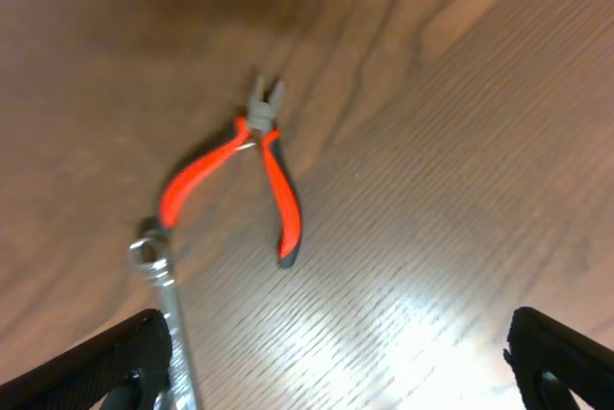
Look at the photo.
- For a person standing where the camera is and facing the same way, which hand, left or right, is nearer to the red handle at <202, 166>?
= left
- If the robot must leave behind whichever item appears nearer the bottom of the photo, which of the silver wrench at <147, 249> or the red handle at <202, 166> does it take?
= the red handle
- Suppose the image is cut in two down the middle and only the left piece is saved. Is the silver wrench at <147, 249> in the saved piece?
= yes
